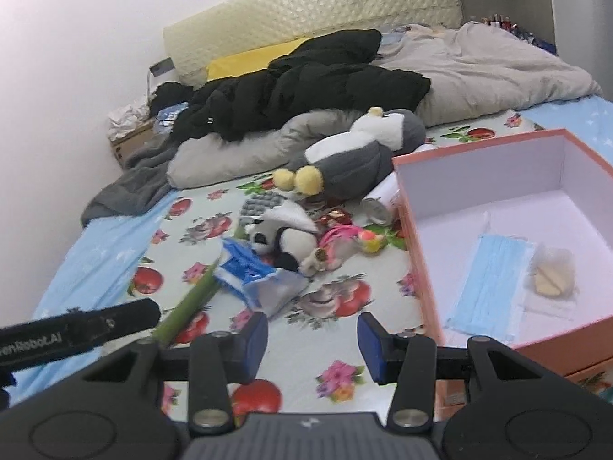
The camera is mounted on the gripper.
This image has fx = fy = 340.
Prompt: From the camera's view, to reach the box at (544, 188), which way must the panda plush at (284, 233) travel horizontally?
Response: right

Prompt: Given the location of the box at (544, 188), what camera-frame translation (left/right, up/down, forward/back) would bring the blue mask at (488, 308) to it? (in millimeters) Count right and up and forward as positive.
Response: [181, 171, 107]

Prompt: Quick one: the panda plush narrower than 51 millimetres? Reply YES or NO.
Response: NO

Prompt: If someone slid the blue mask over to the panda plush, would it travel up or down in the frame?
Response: up

